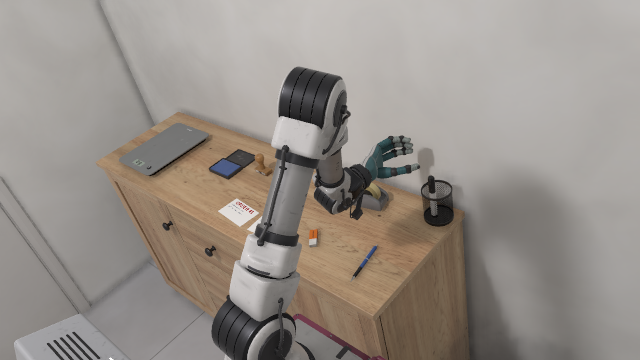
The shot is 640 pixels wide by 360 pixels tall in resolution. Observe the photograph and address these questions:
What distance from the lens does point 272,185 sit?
892 mm

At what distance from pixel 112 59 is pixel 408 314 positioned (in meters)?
1.747

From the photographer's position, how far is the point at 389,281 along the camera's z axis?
4.233ft

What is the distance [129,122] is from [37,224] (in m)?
0.605

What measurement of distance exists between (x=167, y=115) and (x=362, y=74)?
130.2cm

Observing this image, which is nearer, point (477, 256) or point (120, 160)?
point (477, 256)

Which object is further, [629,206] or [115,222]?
[115,222]

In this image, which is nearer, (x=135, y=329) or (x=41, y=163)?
(x=41, y=163)

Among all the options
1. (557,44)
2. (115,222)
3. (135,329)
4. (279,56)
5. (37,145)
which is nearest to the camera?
(557,44)

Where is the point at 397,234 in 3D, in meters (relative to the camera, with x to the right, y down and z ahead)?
(0.210, 0.148, 1.416)

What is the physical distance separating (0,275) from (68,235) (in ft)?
1.019

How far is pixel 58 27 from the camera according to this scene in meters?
2.132

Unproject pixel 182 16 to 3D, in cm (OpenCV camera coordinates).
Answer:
(-48.5, -57.7, 184.6)

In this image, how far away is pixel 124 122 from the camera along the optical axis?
96.83 inches

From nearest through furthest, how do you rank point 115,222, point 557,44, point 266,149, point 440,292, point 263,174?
1. point 557,44
2. point 440,292
3. point 263,174
4. point 266,149
5. point 115,222

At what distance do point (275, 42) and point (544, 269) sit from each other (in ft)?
3.253

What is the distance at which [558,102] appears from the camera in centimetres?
106.9

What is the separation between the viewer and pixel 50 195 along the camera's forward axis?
2.299 meters

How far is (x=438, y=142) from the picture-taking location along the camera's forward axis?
1.359 meters

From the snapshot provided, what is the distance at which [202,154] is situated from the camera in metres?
1.966

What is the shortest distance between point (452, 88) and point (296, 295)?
2.384 feet

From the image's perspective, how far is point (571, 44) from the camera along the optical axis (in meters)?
0.984

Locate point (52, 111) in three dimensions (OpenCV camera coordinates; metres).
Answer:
(-1.128, -0.289, 2.206)
